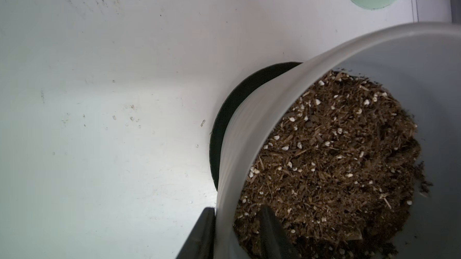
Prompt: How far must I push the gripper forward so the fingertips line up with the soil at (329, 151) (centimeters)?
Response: ~5.0 cm

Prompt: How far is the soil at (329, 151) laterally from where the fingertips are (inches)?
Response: Right 2.9 in

